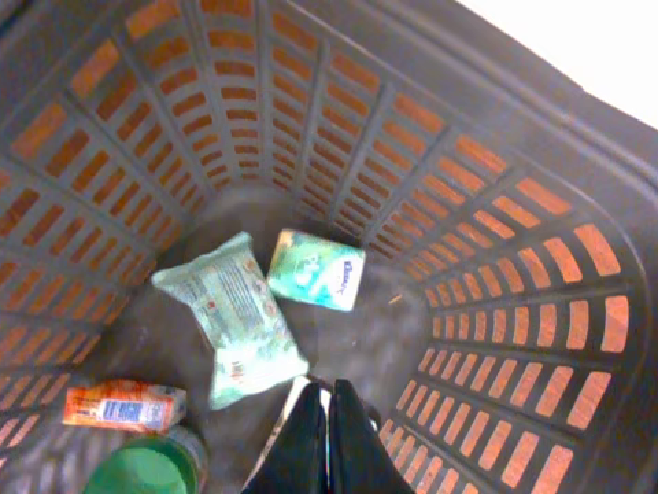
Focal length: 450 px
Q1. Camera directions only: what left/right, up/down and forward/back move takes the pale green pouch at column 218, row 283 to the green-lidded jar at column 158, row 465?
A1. Left 21 millimetres, down 112 millimetres and back 71 millimetres

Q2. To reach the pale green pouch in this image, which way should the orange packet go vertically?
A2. Up

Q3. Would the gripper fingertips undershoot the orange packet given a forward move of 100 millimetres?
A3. Yes

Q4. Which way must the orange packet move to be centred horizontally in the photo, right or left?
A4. Right

